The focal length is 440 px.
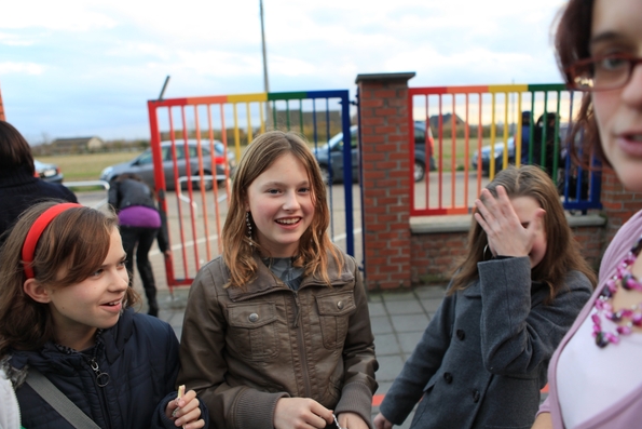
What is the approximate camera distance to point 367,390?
5.05ft

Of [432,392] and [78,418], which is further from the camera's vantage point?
[432,392]

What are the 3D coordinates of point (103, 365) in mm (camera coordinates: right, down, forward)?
(-673, 466, 1370)

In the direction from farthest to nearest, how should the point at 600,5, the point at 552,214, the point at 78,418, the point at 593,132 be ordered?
the point at 552,214
the point at 78,418
the point at 593,132
the point at 600,5

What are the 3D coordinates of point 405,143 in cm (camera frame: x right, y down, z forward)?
(84, -71, 442)

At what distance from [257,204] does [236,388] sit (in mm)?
607

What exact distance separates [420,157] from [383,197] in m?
7.64

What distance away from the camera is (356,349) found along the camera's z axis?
1667mm

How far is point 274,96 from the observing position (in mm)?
4390

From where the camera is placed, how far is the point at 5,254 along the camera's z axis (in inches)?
54.7

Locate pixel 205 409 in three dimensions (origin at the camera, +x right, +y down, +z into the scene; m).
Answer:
(-0.37, 0.62, 1.42)

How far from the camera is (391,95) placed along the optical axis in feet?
14.2

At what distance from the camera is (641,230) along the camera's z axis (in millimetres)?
845

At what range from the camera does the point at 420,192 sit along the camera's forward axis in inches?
508

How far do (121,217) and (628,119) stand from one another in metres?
4.02

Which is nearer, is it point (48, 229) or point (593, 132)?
point (593, 132)

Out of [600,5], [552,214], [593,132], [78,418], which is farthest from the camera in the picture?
[552,214]

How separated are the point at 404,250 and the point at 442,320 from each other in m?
2.93

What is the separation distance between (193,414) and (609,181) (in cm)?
499

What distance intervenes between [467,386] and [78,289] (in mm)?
1313

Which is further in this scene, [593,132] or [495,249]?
[495,249]

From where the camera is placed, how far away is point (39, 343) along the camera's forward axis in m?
1.32

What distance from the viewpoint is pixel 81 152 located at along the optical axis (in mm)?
34642
